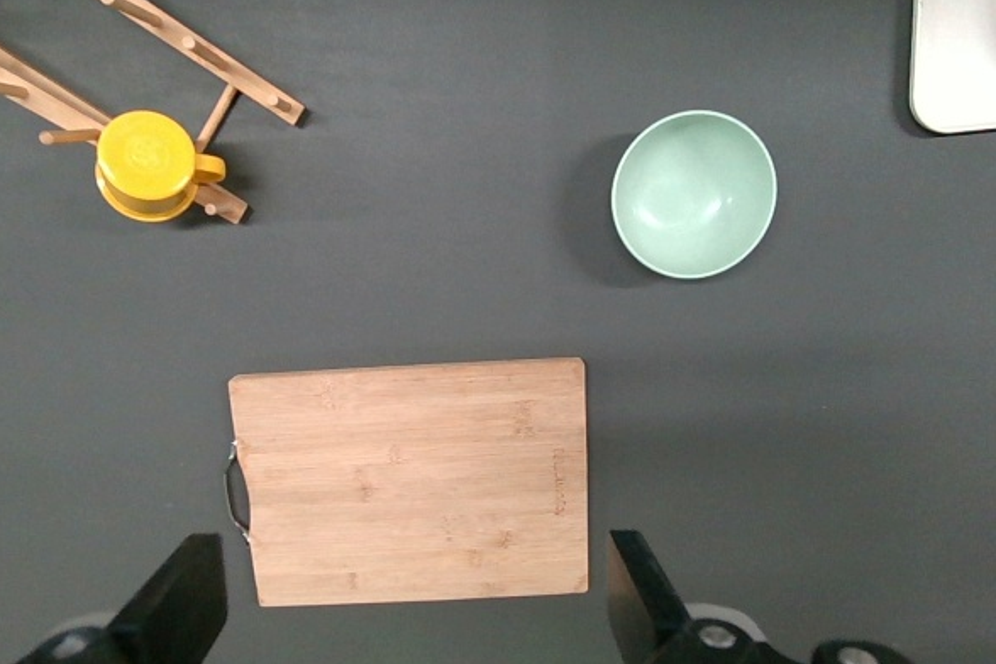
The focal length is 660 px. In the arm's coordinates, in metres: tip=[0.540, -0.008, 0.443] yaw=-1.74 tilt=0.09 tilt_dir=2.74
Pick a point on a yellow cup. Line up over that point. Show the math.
Yellow cup: pixel (151, 166)
Where the gripper would land: (457, 309)
Error right in the picture ≈ -0.219 m
Error up in the picture ≈ 0.126 m
Picture right, in the arm's axes = (cos(yaw), sin(yaw)) = (cos(-1.74), sin(-1.74)) = (-0.168, -0.986)
Picture up, in the arm's axes = (-sin(yaw), cos(yaw)) = (0.986, -0.168)
Move = error right * picture right + error up * picture up = -0.219 * (-0.168, -0.986) + 0.126 * (0.986, -0.168) = (0.161, 0.195) m
Target = tip + move = (0.540, -0.008) + (0.161, 0.195) = (0.701, 0.187) m
Length of the move = sqrt(0.161^2 + 0.195^2) = 0.253 m
Lined up before moving (within 0.02 m)? 0.253 >= 0.02, so no
